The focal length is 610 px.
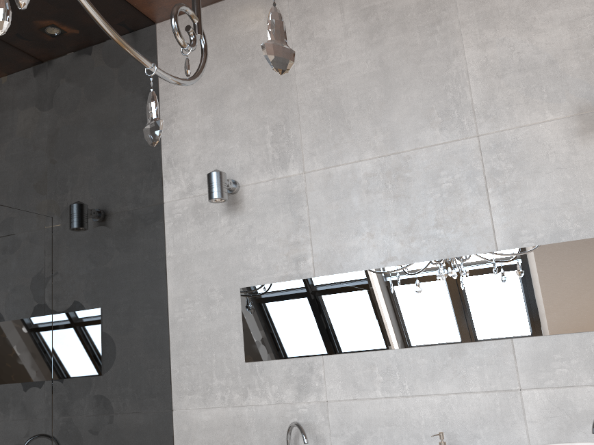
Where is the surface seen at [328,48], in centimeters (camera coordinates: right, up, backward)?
(16, 91, -318)

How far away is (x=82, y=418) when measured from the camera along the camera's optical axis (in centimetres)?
259

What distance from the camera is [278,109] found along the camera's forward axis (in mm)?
3236

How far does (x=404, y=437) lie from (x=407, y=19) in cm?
200

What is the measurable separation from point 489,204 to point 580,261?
0.44 meters

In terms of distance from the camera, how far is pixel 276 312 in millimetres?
3037

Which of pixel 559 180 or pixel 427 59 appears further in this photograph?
pixel 427 59

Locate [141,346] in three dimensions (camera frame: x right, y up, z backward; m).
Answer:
(-0.78, -0.62, -3.04)

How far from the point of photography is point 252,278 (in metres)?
3.13

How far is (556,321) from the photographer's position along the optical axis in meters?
2.53

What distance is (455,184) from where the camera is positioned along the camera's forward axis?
2.80 metres

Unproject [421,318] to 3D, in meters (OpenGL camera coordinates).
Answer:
(0.56, -0.44, -2.75)

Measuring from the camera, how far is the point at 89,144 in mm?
2922

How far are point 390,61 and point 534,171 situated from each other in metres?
0.89

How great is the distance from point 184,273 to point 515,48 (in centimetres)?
201

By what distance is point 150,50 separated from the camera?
3.56 meters

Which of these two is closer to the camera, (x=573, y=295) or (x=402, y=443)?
(x=573, y=295)

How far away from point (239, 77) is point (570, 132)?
67.7 inches

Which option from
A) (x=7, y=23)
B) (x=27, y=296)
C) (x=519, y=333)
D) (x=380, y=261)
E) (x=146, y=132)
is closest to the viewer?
(x=7, y=23)

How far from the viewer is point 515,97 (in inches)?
109

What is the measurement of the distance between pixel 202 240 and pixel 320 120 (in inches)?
35.6

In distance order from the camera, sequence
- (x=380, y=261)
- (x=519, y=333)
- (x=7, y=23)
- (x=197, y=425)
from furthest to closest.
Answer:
(x=197, y=425) > (x=380, y=261) > (x=519, y=333) > (x=7, y=23)

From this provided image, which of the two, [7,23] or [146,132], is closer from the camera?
[7,23]
